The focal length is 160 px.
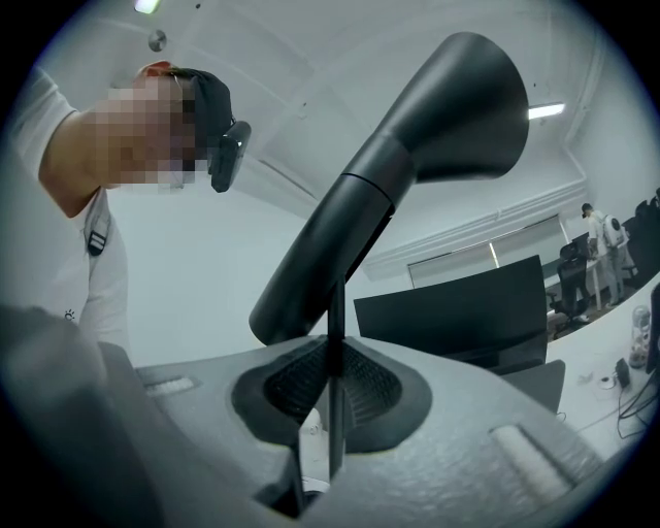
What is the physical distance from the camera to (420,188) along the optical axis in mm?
2888

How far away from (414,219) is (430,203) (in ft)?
1.551

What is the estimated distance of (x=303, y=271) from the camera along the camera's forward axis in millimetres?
116

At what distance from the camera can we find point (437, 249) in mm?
2949

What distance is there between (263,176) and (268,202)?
505mm

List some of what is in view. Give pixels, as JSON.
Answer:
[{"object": "shade", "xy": [413, 166]}]

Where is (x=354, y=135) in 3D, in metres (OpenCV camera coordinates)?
(0.355, -1.947, 2.023)

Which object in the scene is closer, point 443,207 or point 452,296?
point 452,296

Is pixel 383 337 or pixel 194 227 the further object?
pixel 194 227

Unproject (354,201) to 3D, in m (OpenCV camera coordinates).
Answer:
(0.017, -0.045, 0.114)

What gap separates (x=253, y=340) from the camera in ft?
3.840

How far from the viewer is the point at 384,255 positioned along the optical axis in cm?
316.3

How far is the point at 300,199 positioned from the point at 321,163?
758 mm

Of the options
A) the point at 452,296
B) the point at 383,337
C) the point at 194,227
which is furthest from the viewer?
the point at 194,227

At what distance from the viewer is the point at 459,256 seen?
2.803 m

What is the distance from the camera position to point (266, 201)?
1.930 meters

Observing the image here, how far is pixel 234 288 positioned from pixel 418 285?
3380 millimetres

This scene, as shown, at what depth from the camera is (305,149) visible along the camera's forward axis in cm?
222.4
